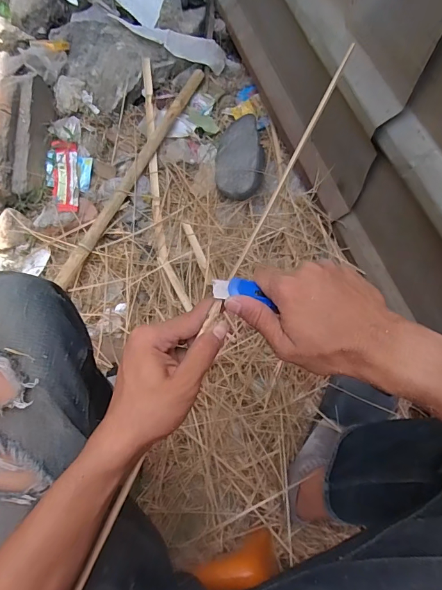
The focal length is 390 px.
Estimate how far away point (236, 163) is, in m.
0.902
